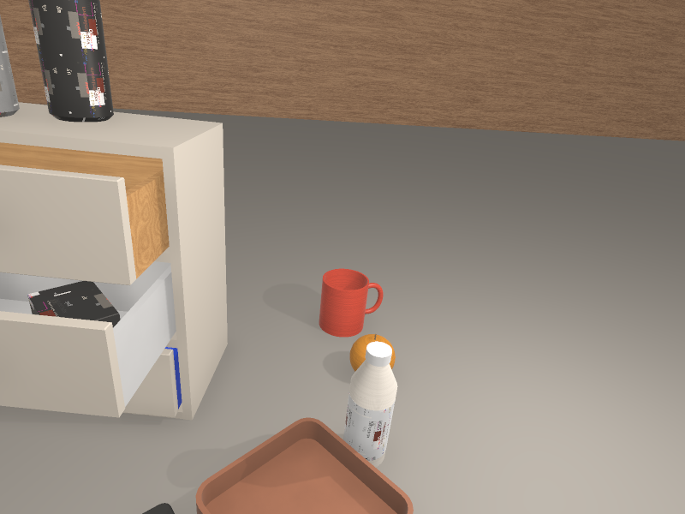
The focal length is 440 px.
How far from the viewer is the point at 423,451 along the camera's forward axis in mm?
588

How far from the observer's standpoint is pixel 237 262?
103.6 cm

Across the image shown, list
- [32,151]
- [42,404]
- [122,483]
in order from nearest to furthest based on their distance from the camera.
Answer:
[42,404], [122,483], [32,151]

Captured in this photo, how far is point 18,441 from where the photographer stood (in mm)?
543

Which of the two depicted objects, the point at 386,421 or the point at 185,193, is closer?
the point at 185,193

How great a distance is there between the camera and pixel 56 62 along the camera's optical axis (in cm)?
48.3

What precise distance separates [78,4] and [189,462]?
1.753ft

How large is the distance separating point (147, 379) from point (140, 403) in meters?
0.045

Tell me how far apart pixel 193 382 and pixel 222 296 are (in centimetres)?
14.8

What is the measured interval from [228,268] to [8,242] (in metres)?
0.601

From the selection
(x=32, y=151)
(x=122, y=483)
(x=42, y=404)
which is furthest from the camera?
(x=32, y=151)

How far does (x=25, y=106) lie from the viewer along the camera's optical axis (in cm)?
57.7

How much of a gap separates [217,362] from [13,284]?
0.971 ft

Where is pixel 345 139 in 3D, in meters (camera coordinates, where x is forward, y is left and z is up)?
(2.625, -0.018, 0.703)

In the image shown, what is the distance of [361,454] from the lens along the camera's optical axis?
543 mm

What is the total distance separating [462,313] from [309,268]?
36.3 cm

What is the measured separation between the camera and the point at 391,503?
503mm

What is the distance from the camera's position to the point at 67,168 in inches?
21.92

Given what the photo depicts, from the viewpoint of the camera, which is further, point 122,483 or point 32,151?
point 32,151

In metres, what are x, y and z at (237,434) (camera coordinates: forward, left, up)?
(0.583, 0.139, -0.236)

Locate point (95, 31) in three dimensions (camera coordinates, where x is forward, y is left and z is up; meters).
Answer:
(0.493, 0.277, 0.253)

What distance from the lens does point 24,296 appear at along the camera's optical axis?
581 mm
